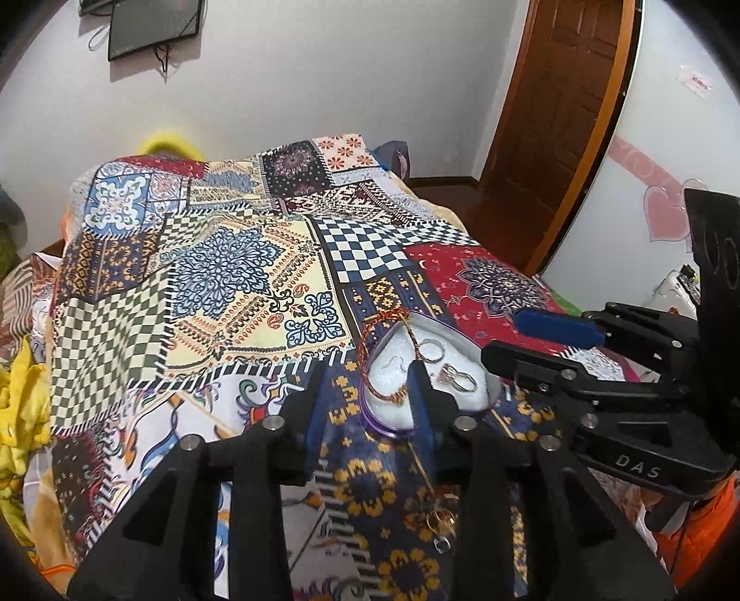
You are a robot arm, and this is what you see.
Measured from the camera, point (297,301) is 0.26 m away.
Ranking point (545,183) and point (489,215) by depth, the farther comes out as point (489,215).
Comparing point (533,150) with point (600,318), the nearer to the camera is point (600,318).
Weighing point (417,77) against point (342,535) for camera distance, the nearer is point (342,535).
